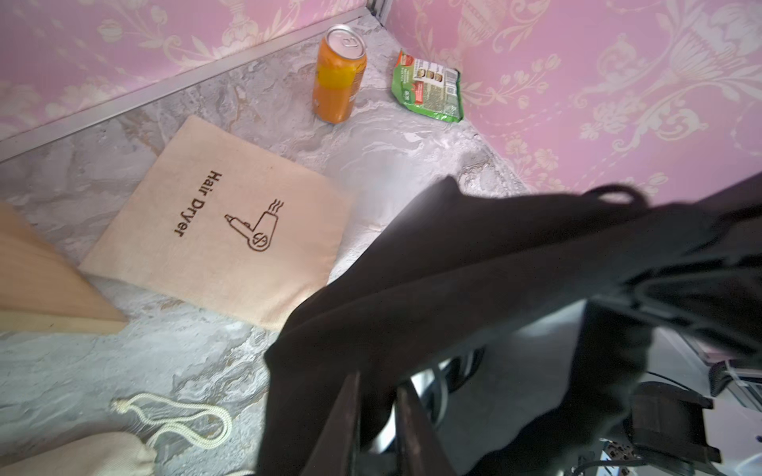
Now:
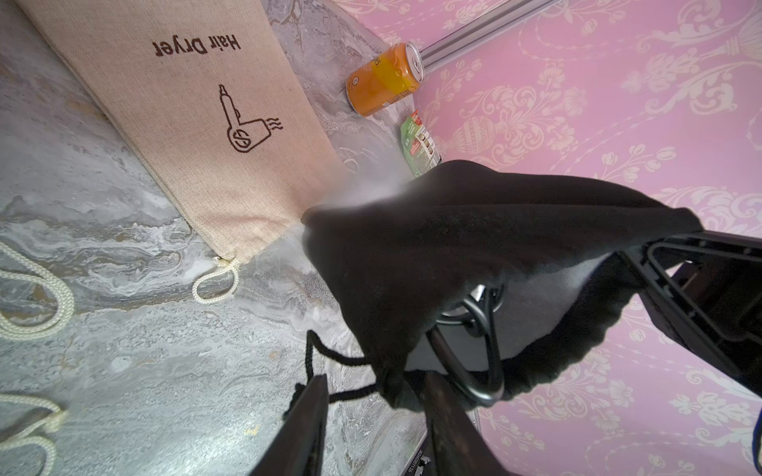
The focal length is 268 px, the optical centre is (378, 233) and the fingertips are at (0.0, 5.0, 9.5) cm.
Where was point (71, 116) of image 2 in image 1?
[167, 313]
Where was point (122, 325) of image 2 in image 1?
[259, 411]
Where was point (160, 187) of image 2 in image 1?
[231, 318]
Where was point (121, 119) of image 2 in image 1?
[187, 298]
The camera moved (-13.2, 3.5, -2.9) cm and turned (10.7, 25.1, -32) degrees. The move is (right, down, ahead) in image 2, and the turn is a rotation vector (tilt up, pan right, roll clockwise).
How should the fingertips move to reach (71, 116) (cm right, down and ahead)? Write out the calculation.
Same point in image 1: (167, 313)
Lens distortion: small
With the camera's turn undone = (167, 313) rotated by (-10.7, -25.1, 32) degrees = (-222, 168)
Disparity in x = -222 − 71 = -293 px
Pixels from centre = -222 − 378 = -600 px
Depth = (focal length × move right − pixels from centre × move ahead) ÷ disparity = (268 × (-13.2) − (-600) × (-2.9)) ÷ (-293) = (-3537.6 − 1740) ÷ (-293) = -5277.6 ÷ (-293) = 18.0 cm
Right of the camera ≈ -20.7 cm
Down from the camera ≈ -7.5 cm
Offset = (right, down, depth) − fingertips = (-20.7, -7.5, 18.0) − (0.0, 5.0, 9.5) = (-20.7, -12.5, 8.5) cm
Would closing now pinch that exact spot? no
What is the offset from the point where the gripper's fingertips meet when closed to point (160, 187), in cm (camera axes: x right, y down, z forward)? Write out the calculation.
Same point in image 1: (231, 318)
Lens distortion: small
With the camera's turn undone = (231, 318) rotated by (-10.7, -25.1, 32) degrees = (-69, 241)
Disparity in x = -69 − 160 = -229 px
Pixels from centre = -69 − 378 = -447 px
Depth = (focal length × move right − pixels from centre × move ahead) ÷ disparity = (268 × (-13.2) − (-447) × (-2.9)) ÷ (-229) = (-3537.6 − 1296.3) ÷ (-229) = -4833.9 ÷ (-229) = 21.1 cm
Right of the camera ≈ -17.2 cm
Down from the camera ≈ -3.4 cm
Offset = (right, down, depth) − fingertips = (-17.2, -3.4, 21.1) − (0.0, 5.0, 9.5) = (-17.2, -8.4, 11.6) cm
Would closing now pinch that exact spot? no
